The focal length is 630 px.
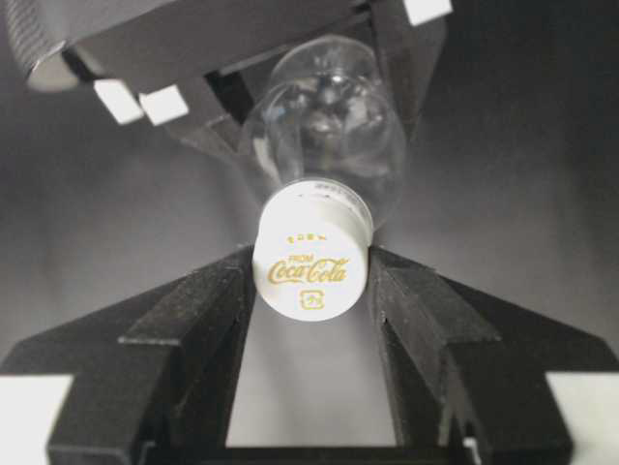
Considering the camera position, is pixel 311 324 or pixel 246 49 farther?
pixel 311 324

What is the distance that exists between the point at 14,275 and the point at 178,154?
14.0cm

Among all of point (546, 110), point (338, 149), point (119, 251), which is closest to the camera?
point (338, 149)

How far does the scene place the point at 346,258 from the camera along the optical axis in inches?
6.52

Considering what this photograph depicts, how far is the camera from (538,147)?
330 millimetres

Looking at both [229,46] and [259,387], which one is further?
[259,387]

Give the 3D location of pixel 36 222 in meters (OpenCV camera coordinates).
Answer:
(-0.162, -0.012, 0.378)

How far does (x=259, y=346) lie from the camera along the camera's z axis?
1.316 feet

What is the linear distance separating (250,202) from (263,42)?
22.3 cm

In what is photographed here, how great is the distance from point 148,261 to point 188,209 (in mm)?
44

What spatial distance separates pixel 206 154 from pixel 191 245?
0.191 feet

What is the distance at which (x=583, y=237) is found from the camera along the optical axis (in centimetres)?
34.8

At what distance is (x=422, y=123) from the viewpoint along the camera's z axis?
331mm

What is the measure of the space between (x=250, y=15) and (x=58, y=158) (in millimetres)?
261

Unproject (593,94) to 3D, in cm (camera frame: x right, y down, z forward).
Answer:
(14.5, -7.4, 31.6)

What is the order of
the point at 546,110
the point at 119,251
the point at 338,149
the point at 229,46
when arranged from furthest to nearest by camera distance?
the point at 119,251
the point at 546,110
the point at 338,149
the point at 229,46

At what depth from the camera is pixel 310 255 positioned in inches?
6.51

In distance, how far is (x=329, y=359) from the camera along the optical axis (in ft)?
1.31

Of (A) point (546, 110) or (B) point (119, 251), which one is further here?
(B) point (119, 251)

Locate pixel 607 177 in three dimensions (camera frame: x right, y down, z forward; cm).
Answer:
(16.0, -3.4, 33.3)

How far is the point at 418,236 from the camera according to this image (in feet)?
1.18

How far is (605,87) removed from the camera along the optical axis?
0.31m

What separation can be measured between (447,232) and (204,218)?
0.14 meters
